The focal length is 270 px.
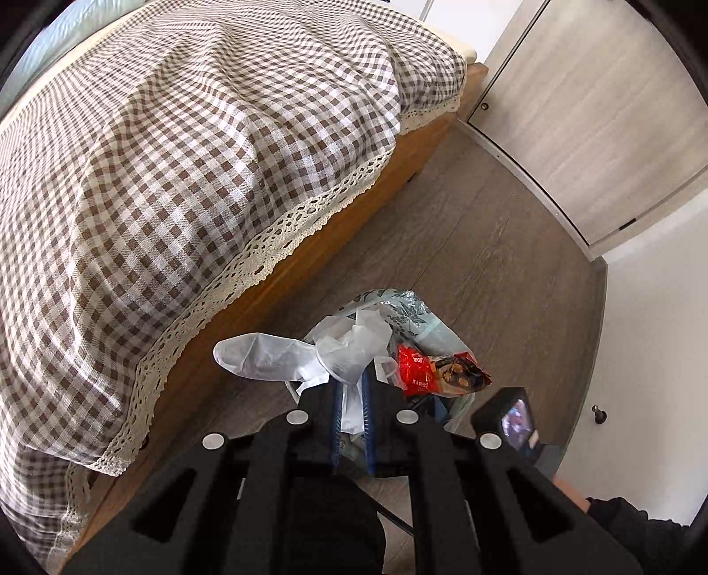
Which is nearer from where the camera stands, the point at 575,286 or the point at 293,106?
the point at 293,106

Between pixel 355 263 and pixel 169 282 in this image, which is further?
pixel 355 263

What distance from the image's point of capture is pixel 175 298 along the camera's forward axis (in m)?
0.149

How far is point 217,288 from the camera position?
0.595ft

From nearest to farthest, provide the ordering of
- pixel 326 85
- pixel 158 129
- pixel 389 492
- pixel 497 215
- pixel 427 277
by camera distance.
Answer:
pixel 158 129, pixel 326 85, pixel 389 492, pixel 427 277, pixel 497 215

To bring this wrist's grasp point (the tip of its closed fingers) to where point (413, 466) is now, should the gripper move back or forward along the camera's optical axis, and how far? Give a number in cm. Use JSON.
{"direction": "back", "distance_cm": 7.0}

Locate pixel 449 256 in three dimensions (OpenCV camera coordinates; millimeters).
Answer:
(283, -117, 739)

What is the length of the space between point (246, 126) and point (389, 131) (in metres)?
0.126

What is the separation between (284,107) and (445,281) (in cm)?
63.3

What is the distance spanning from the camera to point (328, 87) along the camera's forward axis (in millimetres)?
182

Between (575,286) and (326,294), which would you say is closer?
(326,294)

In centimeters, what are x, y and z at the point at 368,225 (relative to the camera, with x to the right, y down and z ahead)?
(4.8, -19.2, 71.1)

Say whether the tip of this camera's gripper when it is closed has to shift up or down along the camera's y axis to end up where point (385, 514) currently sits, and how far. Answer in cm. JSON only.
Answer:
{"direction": "down", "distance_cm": 39.5}

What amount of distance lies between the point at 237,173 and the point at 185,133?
0.059 meters

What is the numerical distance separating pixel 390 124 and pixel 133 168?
0.210 meters

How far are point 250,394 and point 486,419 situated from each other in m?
0.474

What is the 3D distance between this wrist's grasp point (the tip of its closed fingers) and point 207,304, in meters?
0.121

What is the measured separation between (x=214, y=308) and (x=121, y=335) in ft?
0.262

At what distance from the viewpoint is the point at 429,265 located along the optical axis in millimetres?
714

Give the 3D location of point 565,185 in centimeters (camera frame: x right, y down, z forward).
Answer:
(90.6, -47.5, 81.1)

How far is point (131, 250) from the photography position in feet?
0.390

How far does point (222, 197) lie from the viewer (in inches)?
5.81

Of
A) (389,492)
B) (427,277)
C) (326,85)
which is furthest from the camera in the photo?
(427,277)

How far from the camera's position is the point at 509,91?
68.7cm

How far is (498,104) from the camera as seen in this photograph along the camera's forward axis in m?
0.765

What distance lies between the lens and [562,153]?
0.722 meters

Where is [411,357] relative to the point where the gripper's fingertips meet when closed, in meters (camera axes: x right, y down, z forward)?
(0.098, 0.062, 0.294)
